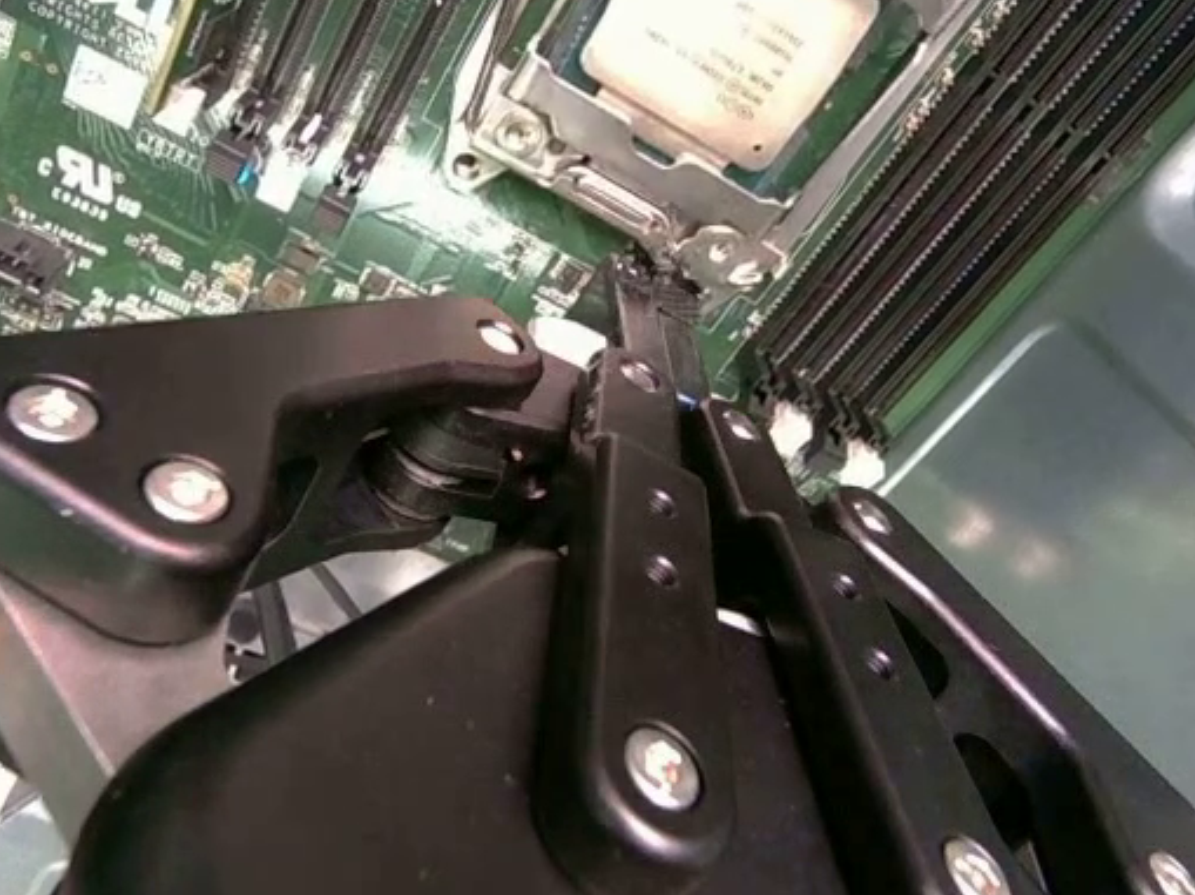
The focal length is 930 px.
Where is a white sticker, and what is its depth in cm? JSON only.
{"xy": [106, 85], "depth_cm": 17.5}
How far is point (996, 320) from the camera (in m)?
0.201
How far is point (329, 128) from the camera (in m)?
0.176
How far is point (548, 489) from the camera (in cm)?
11.4
